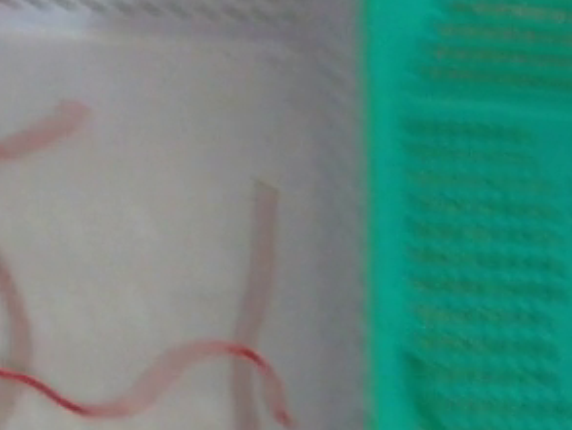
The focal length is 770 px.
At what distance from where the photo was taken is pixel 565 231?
1.346 feet

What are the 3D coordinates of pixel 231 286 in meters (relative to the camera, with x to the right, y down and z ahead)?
(-0.027, 0.035, 0.374)

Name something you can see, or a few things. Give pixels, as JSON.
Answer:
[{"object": "red cables", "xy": [2, 374]}]

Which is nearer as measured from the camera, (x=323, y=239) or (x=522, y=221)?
(x=323, y=239)

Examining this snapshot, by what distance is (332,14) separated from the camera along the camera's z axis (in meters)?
0.389

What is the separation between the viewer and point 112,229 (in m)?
0.379

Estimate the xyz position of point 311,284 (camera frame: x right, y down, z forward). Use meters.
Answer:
(0.012, 0.035, 0.379)

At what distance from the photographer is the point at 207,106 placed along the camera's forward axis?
41.6cm

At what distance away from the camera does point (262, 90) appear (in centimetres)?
42.5

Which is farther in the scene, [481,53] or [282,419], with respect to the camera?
[481,53]

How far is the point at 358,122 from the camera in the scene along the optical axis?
305 mm

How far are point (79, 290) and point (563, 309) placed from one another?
24.2cm

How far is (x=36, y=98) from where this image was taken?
0.405 meters

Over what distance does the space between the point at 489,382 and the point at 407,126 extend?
5.65 inches

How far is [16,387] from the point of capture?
0.339 meters

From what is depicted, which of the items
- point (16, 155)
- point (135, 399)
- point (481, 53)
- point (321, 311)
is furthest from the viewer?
point (481, 53)

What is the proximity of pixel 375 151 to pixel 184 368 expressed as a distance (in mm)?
138

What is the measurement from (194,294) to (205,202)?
0.050 m
